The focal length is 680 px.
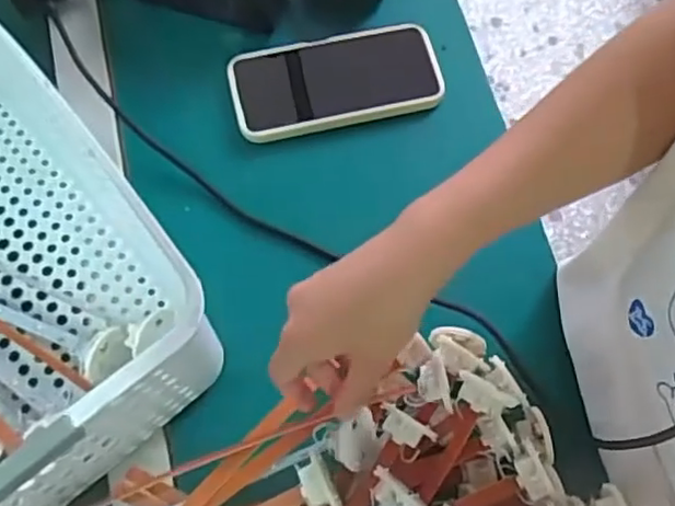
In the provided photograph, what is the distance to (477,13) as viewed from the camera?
5.039 ft

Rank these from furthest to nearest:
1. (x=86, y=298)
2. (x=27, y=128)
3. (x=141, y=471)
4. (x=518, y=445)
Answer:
(x=27, y=128) → (x=86, y=298) → (x=141, y=471) → (x=518, y=445)

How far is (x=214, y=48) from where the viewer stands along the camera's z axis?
58.1 centimetres

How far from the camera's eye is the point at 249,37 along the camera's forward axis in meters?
0.586

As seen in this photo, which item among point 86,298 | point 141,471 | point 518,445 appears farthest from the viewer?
point 86,298

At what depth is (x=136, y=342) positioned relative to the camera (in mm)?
456

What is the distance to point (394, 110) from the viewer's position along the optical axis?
1.809 ft

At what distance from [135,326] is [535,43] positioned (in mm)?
1294

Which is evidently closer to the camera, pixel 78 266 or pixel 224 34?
pixel 78 266

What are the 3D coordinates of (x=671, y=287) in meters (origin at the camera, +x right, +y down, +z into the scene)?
(0.164, 0.017, 0.317)

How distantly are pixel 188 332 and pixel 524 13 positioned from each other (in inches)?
55.09

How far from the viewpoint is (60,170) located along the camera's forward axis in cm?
55.0

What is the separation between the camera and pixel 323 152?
0.565 meters

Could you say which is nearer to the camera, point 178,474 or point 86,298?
point 178,474

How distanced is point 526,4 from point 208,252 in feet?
4.186

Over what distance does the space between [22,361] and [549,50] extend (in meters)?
1.316

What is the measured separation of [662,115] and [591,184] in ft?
0.160

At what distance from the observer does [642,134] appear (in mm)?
318

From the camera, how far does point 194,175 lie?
0.550 meters

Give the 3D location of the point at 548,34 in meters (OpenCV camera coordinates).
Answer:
(0.477, -0.489, 1.508)

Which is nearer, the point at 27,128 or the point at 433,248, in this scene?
the point at 433,248

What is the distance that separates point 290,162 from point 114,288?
0.545ft

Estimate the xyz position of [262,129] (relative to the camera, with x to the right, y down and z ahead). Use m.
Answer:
(-0.056, -0.095, 0.548)
